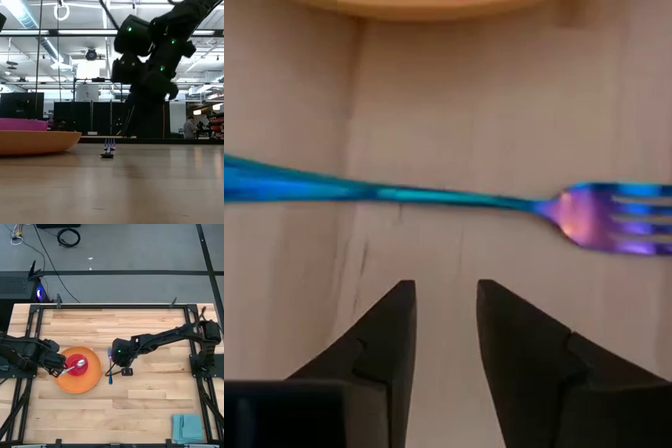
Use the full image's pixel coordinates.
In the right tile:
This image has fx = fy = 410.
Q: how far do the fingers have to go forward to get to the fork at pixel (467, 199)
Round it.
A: Around 0.03 meters
